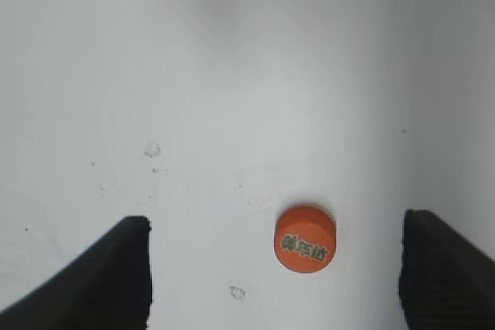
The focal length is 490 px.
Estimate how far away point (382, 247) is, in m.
0.236
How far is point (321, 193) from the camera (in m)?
0.226
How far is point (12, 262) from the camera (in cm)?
25.8
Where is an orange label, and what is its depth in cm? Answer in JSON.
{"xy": [305, 230], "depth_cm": 22.2}
